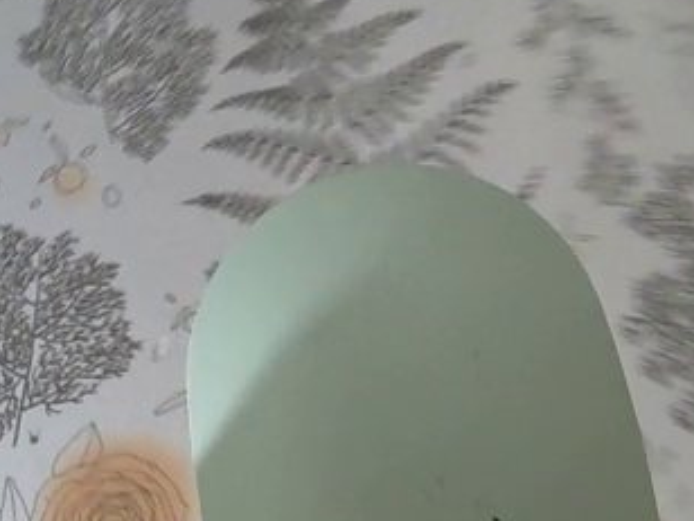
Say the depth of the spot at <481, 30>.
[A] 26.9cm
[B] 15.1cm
A
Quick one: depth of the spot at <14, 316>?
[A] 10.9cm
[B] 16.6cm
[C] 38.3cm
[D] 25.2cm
D
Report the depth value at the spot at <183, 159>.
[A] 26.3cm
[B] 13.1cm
A
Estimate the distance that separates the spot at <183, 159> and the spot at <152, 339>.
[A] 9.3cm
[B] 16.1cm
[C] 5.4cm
C
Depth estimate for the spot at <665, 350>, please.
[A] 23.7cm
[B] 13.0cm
A
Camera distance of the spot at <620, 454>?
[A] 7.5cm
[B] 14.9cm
A
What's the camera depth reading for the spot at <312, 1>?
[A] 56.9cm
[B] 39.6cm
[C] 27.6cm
C
